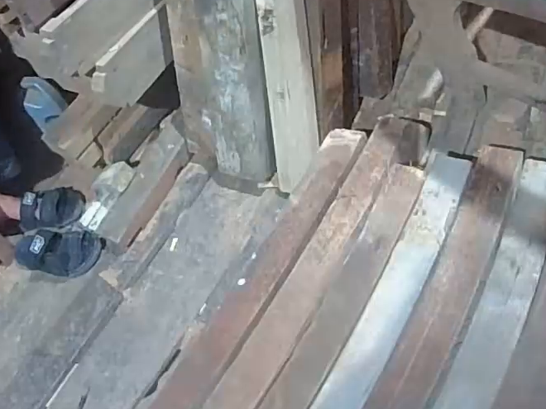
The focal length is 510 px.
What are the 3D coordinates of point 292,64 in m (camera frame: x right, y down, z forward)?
(0.036, -0.252, 0.896)

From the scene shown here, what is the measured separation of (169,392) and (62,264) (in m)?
0.485

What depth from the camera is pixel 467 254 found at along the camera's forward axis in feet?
2.392

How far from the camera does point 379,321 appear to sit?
71.8cm

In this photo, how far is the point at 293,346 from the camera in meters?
0.744

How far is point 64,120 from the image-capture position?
1151 millimetres

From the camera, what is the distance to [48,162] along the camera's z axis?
129.7cm

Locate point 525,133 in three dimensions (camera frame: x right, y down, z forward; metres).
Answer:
(0.503, -0.120, 0.916)

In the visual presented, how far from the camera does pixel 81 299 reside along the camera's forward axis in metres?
1.075

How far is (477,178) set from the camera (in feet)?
2.578

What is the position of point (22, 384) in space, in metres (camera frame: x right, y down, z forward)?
(-0.545, 0.432, 1.001)

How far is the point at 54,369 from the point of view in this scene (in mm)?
994

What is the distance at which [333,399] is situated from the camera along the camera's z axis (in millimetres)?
675

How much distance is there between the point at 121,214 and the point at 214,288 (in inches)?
12.27
